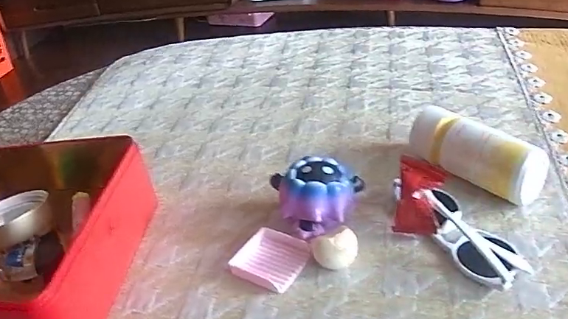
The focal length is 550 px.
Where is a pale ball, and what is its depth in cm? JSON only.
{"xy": [335, 250], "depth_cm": 34.7}
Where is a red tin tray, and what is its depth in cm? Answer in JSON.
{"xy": [93, 294], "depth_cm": 34.5}
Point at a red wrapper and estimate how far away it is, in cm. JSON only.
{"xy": [417, 194], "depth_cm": 35.0}
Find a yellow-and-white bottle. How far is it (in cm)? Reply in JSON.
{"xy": [479, 150], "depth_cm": 37.3}
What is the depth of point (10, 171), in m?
0.471
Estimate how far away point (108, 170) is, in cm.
45.1
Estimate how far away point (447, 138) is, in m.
0.392
